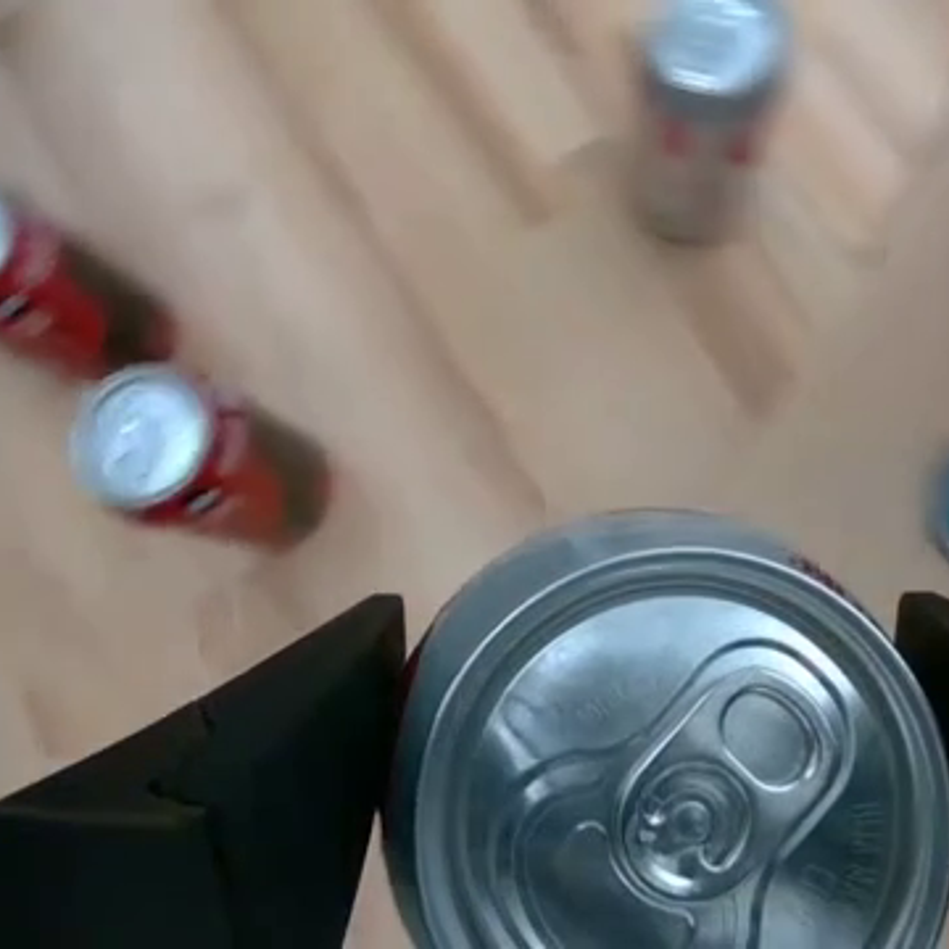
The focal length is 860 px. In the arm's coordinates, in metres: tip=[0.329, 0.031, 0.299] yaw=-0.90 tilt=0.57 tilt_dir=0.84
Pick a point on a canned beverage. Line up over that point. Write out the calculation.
Canned beverage: at (668, 739)
Going straight down, the gripper lands at: (662, 625)
Gap right in the picture: about 0.001 m
Gap up in the picture: about -0.012 m
Picture right, in the arm's axes = (cos(yaw), sin(yaw)) = (cos(-0.90), sin(-0.90)) = (0.622, -0.783)
Picture up, in the arm's axes = (-sin(yaw), cos(yaw)) = (0.783, 0.622)
Move = gap right * picture right + gap up * picture up = 0.001 * (0.622, -0.783) + (-0.012) * (0.783, 0.622) = (-0.009, -0.008) m
New position = tip + move = (0.329, 0.031) + (-0.009, -0.008) = (0.320, 0.023) m
Distance to move = sqrt((-0.009)^2 + (-0.008)^2) = 0.012 m
Lined up to begin with (within 0.02 m)? 0.012 < 0.02, so yes
